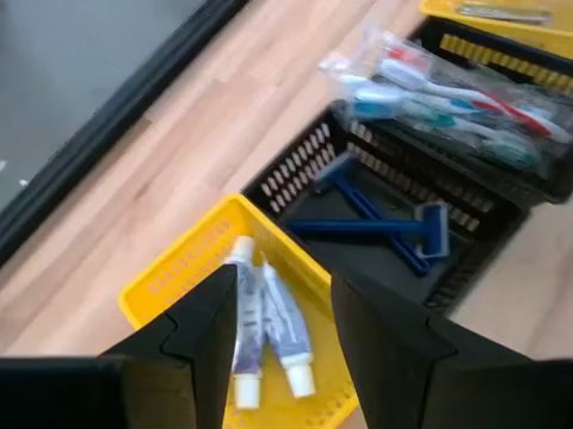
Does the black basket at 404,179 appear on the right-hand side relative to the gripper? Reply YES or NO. YES.
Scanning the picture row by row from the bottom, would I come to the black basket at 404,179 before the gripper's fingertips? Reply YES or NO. NO.
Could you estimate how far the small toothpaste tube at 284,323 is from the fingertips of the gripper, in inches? 6.1 in.
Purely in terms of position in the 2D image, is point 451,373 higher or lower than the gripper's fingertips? Lower.
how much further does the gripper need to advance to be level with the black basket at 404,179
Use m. 0.195 m.
